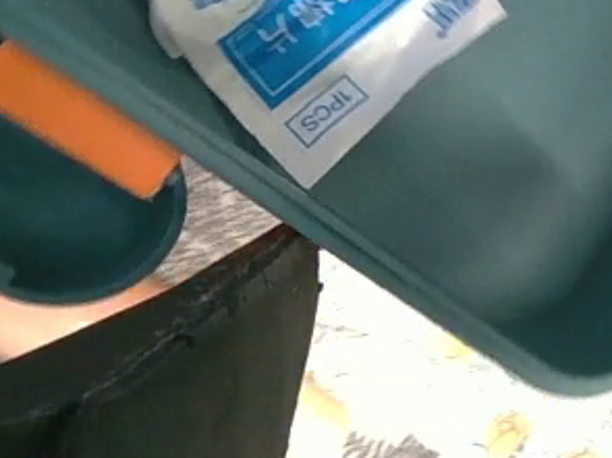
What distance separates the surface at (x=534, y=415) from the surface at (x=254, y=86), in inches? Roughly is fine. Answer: 8 in
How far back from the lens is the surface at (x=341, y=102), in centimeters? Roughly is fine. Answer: 15 cm
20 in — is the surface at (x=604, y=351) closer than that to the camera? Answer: Yes
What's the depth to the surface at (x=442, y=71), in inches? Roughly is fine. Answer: 7 in
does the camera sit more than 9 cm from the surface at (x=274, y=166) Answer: Yes
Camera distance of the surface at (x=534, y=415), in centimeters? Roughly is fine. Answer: 32 cm
